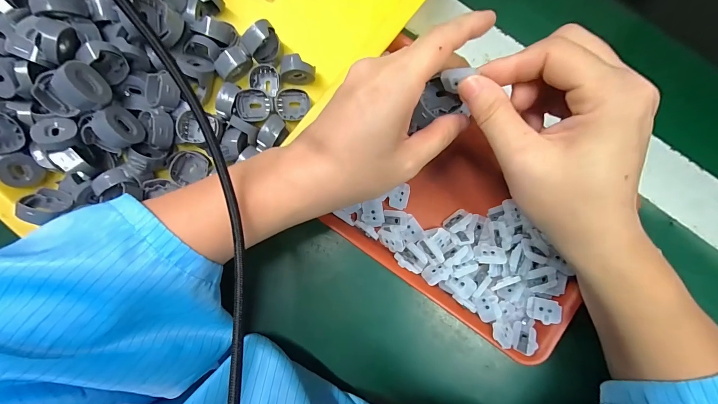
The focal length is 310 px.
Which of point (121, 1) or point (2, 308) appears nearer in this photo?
point (121, 1)

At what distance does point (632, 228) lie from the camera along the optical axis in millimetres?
152

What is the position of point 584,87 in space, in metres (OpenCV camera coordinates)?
(0.100, -0.051, 0.138)

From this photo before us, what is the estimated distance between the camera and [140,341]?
0.186 metres

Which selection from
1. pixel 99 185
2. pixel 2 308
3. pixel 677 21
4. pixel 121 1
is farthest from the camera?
pixel 677 21

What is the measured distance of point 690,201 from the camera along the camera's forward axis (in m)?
0.256

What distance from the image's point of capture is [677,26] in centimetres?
82.2

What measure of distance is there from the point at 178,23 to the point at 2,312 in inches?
8.15

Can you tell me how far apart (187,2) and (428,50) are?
0.210 m

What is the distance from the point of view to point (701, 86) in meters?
0.300

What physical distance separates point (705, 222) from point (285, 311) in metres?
0.346

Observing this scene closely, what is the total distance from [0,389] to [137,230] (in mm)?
82

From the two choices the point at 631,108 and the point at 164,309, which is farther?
the point at 164,309

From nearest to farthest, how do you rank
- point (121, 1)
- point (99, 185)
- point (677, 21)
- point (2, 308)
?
point (121, 1), point (2, 308), point (99, 185), point (677, 21)

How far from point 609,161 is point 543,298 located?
0.127 m

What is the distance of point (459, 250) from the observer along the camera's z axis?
228mm

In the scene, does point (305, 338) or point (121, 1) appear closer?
point (121, 1)

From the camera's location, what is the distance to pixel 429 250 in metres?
0.226

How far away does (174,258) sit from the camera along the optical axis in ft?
0.543

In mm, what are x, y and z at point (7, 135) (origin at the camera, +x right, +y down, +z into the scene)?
(-253, -48, 223)

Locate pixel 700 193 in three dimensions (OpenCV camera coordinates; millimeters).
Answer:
(281, -7, 256)

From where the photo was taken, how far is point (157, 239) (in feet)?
0.541

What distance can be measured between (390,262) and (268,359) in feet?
0.339
